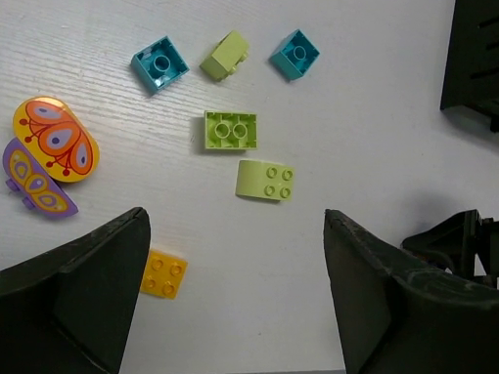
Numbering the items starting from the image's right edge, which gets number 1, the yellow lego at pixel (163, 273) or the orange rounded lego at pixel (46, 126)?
the yellow lego
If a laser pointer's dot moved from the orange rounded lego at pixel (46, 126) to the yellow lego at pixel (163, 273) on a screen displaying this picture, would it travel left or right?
right
